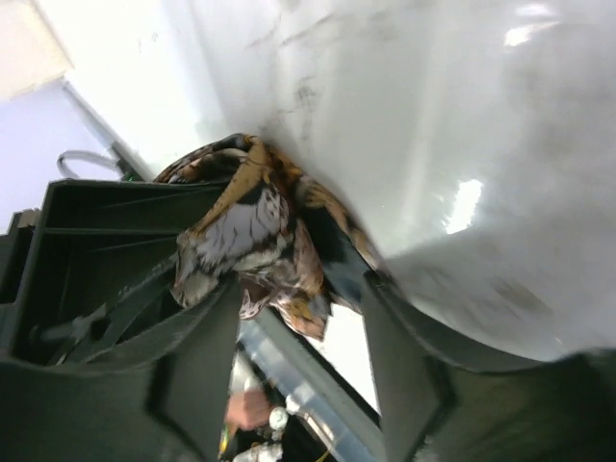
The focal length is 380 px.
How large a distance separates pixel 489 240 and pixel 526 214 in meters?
0.01

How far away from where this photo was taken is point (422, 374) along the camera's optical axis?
0.251 feet

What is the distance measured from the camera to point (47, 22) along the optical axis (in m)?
0.40

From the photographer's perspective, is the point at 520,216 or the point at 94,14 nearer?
the point at 520,216

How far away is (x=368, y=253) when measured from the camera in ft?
0.45

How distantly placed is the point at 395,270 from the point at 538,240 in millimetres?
60

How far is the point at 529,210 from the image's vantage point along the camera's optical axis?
0.08 metres

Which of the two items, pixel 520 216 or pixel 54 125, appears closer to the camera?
pixel 520 216

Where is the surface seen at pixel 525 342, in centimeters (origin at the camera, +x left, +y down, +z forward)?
(-6.0, 3.0, 10.2)

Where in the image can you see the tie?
(245,232)

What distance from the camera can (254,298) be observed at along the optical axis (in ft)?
0.49

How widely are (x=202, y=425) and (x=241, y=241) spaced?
0.06 metres

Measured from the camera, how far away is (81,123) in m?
0.76

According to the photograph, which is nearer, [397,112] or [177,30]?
[397,112]

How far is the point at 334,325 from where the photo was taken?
0.777 ft

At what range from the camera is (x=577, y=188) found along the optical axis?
0.07m

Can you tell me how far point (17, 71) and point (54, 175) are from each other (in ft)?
1.43

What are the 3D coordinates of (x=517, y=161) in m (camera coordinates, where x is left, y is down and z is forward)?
(-0.041, -0.014, 0.072)
